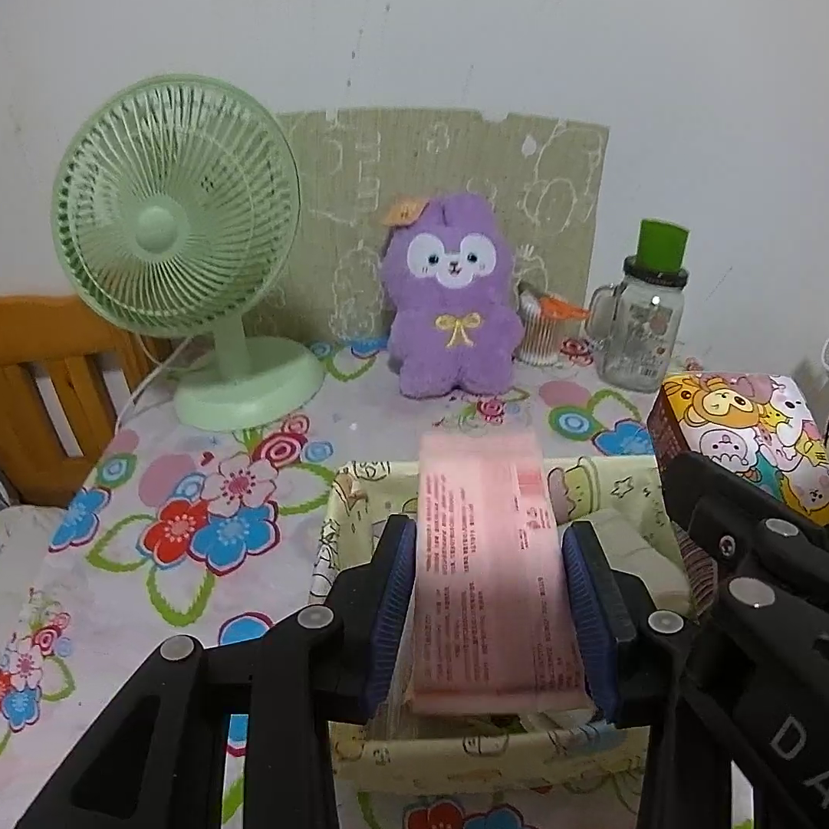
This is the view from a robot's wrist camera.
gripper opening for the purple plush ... 0.120 m
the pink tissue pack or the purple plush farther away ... the purple plush
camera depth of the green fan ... 0.254 m
